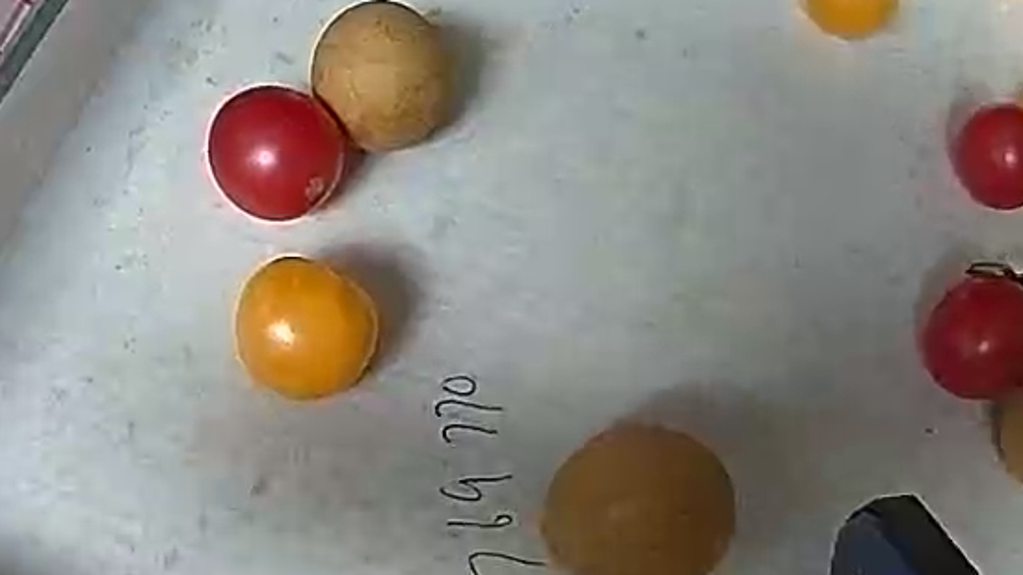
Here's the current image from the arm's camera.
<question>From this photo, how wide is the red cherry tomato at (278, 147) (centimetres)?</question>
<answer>2</answer>
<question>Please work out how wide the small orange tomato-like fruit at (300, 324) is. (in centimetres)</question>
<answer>2</answer>
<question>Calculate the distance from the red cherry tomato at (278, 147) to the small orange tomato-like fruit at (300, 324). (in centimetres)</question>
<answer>3</answer>
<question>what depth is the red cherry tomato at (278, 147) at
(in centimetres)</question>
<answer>19</answer>
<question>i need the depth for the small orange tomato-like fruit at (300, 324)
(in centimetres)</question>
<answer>17</answer>
